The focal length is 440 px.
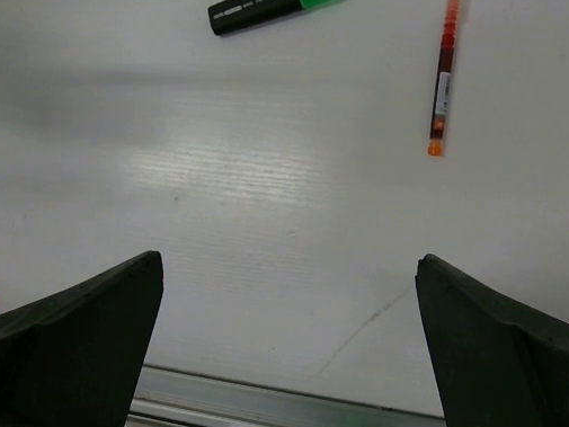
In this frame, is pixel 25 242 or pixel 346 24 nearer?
pixel 346 24

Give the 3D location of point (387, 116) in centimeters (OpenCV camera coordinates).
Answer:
(7.5, -7.1, 31.9)

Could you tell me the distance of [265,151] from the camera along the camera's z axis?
0.342 metres

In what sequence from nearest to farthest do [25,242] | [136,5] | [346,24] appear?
[346,24], [136,5], [25,242]

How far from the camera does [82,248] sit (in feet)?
1.258

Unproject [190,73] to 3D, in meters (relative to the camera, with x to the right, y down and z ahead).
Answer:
(-0.075, -0.113, 0.358)

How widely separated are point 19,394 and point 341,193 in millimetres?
268

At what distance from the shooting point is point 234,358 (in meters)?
0.350

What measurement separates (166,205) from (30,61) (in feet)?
0.606

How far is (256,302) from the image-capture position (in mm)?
345

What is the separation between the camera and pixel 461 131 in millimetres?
306

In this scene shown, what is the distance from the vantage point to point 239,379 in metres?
0.349

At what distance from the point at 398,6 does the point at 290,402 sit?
1.013ft

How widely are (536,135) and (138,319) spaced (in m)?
0.283

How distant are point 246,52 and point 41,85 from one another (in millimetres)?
190

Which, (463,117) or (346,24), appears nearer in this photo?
(463,117)

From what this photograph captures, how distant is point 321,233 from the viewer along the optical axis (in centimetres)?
33.2

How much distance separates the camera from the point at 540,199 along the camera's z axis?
0.293 metres

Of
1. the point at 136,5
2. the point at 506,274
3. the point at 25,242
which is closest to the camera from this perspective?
the point at 506,274

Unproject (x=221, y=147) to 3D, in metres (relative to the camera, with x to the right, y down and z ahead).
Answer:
(-0.049, -0.052, 0.351)

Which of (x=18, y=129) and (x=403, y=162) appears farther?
(x=18, y=129)

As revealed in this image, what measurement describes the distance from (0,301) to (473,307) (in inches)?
16.99

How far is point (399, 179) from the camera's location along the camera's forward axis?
31.7 centimetres
